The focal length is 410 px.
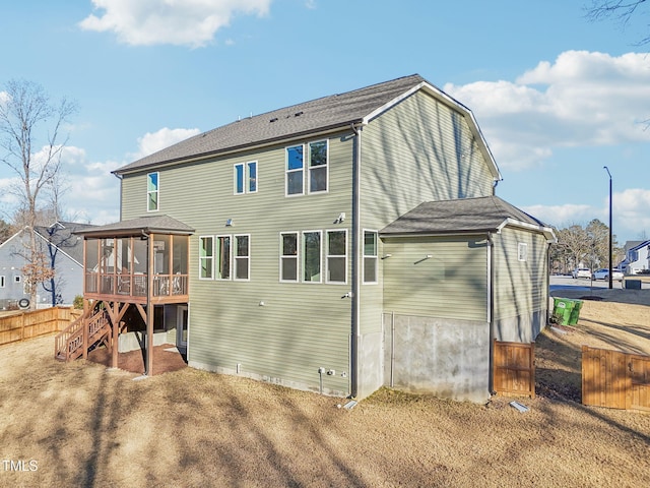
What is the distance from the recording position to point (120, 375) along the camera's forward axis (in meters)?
15.0

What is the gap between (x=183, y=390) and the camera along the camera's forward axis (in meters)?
13.3

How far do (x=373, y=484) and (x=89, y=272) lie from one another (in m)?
14.9

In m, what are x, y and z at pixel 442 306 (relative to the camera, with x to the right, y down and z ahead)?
(3.40, 1.81, 11.98)

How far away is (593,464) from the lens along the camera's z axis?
800 centimetres

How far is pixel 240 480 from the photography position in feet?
26.4

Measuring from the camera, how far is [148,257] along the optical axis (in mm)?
14836

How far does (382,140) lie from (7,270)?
37.0m

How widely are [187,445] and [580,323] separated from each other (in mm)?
17446

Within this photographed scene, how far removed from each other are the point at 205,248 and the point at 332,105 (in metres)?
7.51

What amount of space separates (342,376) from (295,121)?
9.18 metres

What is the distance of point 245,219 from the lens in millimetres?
14844

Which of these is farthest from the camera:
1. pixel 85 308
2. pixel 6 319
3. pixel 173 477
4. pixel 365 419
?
pixel 6 319

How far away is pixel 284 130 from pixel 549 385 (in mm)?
11444

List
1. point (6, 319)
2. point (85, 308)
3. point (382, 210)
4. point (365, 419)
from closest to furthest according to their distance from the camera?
point (365, 419), point (382, 210), point (85, 308), point (6, 319)

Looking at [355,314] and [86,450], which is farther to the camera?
[355,314]

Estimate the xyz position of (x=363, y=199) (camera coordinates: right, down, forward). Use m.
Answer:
(1.13, -1.31, 12.26)

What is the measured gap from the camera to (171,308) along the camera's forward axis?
19.2m

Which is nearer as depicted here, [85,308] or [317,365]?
[317,365]

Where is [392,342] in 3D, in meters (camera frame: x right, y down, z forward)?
(2.10, 3.05, 12.84)

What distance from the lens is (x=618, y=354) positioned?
10.2m

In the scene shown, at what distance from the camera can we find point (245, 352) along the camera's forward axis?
47.9 ft

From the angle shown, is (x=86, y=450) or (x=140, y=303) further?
(x=140, y=303)
